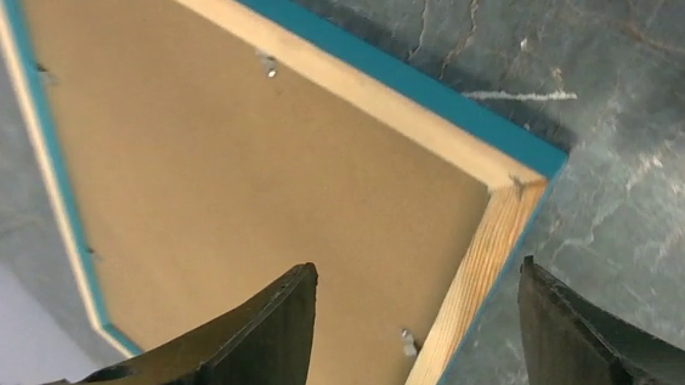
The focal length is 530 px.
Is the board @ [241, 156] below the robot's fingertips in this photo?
No.
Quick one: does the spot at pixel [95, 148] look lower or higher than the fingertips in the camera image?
Higher.
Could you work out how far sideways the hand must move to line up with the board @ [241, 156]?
Left by 10 cm.
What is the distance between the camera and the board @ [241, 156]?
28 cm.
